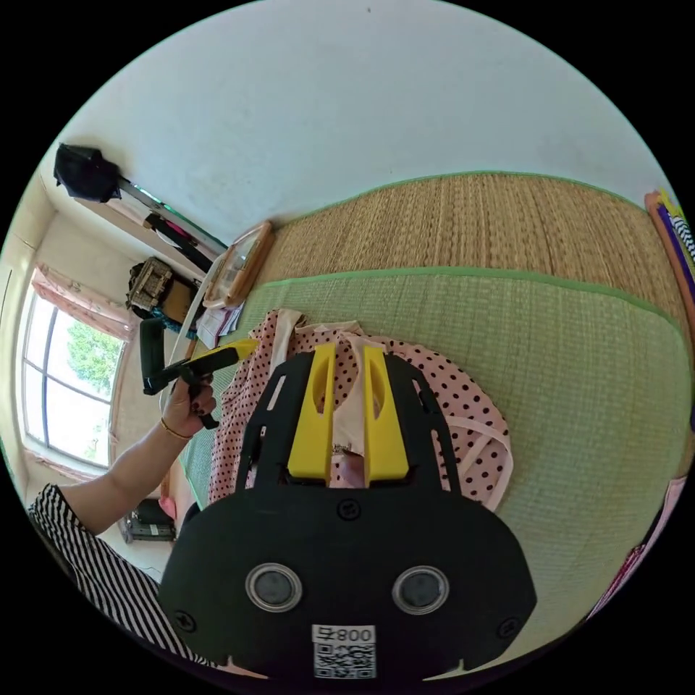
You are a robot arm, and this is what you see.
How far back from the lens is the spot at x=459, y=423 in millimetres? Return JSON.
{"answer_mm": 180}
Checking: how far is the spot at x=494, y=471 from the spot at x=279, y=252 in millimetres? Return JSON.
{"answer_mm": 675}
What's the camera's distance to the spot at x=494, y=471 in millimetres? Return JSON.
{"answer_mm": 145}
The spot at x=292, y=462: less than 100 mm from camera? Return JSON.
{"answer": true}
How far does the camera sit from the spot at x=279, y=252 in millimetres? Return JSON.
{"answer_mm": 545}
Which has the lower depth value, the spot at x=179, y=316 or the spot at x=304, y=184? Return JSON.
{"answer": "spot at x=304, y=184"}
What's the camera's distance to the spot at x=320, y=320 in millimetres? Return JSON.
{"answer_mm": 341}
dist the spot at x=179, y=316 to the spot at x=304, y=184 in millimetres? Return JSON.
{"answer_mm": 2096}
